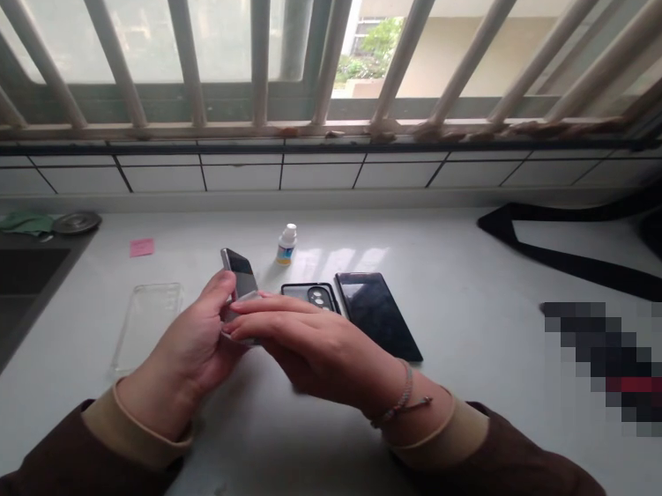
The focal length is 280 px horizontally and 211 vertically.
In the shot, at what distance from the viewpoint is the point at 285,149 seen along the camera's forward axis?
47.0 cm

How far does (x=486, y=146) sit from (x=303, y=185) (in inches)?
13.03

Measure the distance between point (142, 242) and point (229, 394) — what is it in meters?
0.336

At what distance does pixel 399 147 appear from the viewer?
1.729 ft

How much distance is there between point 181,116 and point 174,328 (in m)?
0.423

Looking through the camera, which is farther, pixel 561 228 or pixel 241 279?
pixel 561 228

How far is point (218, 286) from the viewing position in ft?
0.923

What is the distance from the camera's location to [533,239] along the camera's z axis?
60.6 centimetres

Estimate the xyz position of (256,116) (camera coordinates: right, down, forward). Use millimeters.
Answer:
(-116, -286, 419)

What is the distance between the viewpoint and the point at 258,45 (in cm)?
32.3

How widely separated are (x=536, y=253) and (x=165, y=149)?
0.687 meters

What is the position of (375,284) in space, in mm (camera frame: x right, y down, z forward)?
(61, 71, 477)

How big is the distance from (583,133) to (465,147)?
0.182 m

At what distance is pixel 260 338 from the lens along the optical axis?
24.0 centimetres

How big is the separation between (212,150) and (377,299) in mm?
414

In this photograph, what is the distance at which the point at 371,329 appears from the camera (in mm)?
420

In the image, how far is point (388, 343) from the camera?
0.408m

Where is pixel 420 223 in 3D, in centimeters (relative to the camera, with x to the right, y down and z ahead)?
(16.9, -6.9, 63.2)

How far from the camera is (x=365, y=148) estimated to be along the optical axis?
512 millimetres
